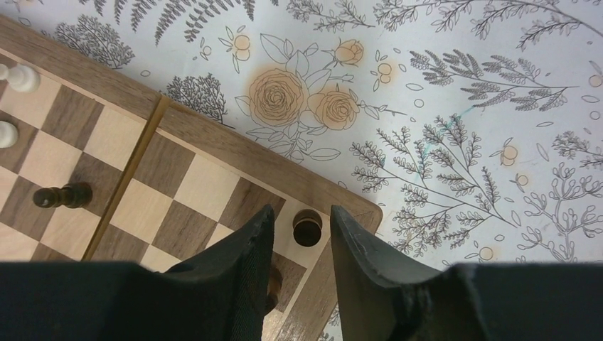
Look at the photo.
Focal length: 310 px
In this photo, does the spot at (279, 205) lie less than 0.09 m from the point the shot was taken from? Nope.
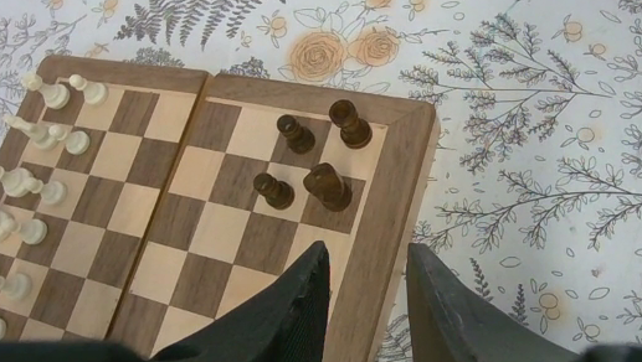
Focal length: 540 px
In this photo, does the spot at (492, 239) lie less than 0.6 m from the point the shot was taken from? Yep.
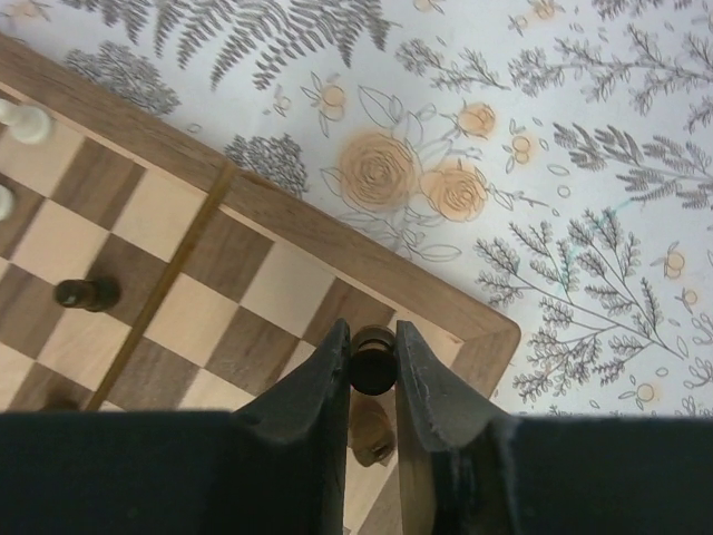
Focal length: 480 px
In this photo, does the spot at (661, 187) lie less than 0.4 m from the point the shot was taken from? Yep.
